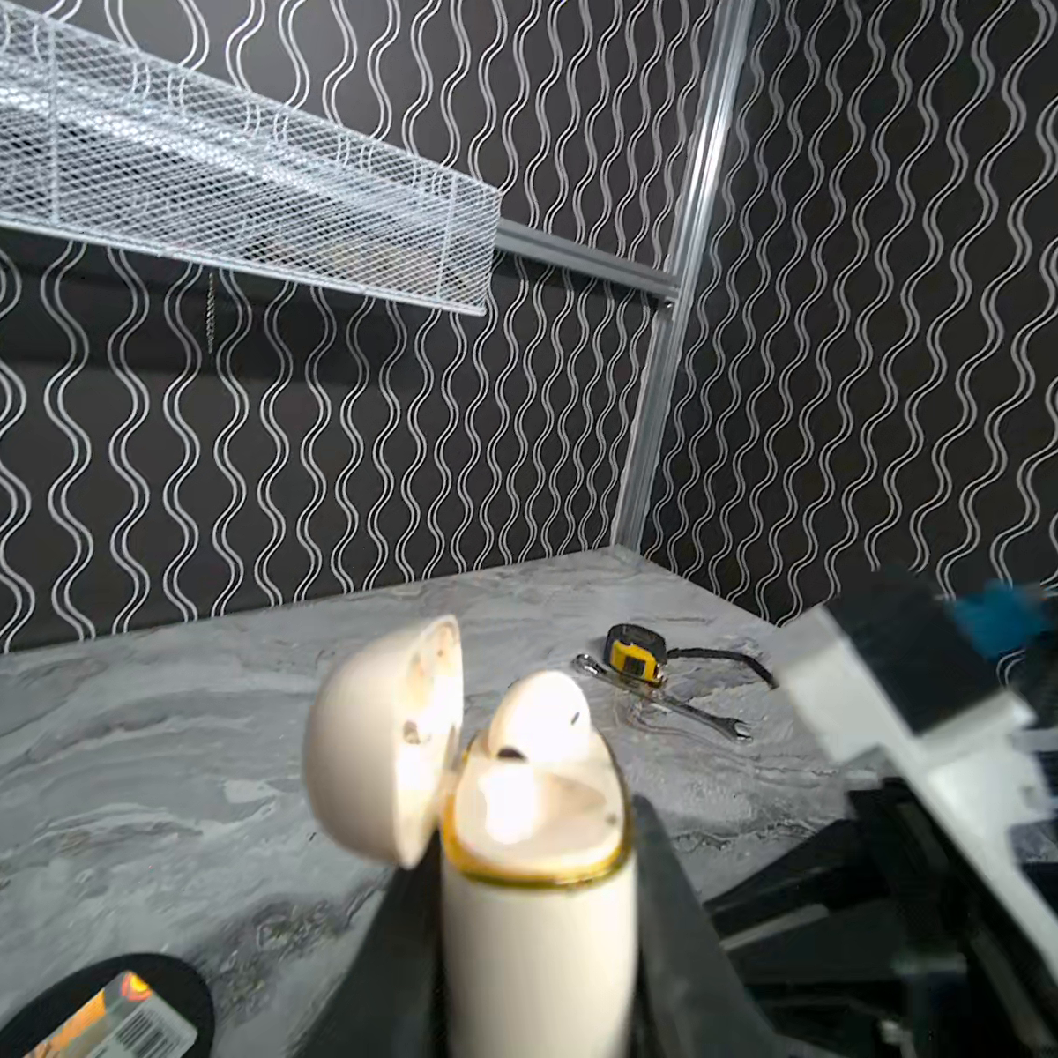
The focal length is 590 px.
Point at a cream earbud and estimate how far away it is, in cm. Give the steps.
Location: (546, 699)
Edge pixels: (493, 717), (589, 717)
Size in the image = 589 - 493 = 96 px
True size ≈ 1.4 cm
Distance = focal length × true size / size in the image = 590 × 1.4 / 96 = 8.6 cm
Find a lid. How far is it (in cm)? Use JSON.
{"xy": [387, 703], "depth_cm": 7.4}
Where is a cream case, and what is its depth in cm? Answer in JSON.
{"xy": [528, 802], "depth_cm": 7.0}
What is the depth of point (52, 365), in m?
0.473
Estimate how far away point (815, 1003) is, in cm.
15.7
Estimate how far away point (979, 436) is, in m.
0.662
